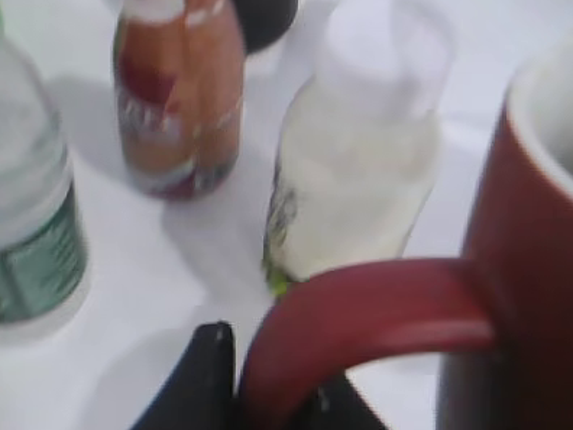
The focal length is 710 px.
Which is further off, the point at x=310, y=243 or the point at x=20, y=60? Answer: point at x=310, y=243
camera to the point at x=332, y=106 distance pls
(Unit: cm) Just the number. Answer: 21.4
Report the point-to-point distance between the point at x=499, y=414 and the point at x=332, y=106. (Unit: cm) Just the number. Answer: 13.1
Give the 3D distance separating the point at x=20, y=60 and the point at x=527, y=278. (Unit: cm) Just the number. Answer: 16.8
The point at x=310, y=243 and the point at x=103, y=102: distance? (Unit: cm) Just the number. Answer: 17.0
How far back from the lens is the point at x=527, y=278? (Unit: cm) Just the number. Answer: 8.6
At what distance from the camera does the point at x=7, y=220 appear? (Unit: cm) Just the number. Answer: 21.9
How much distance separates the camera from the point at x=499, y=414? (Unit: cm) Just the number. Answer: 9.7
